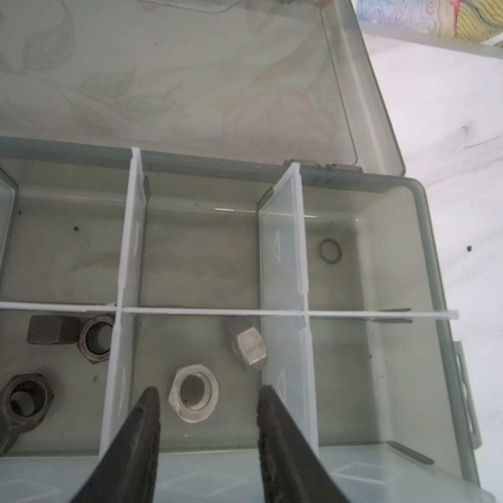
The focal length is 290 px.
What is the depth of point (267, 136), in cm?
19.8
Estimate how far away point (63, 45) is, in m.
0.194
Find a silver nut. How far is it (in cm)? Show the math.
Pixel: (193, 412)
Edge pixels: (172, 385), (216, 401)
Size in the image = √((216 - 172)² + (401 - 385)²) = 47 px
Real size ≈ 2.4 cm
Depth = focal length · real size / size in the image = 290 · 2.4 / 47 = 14.8 cm
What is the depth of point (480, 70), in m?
0.253
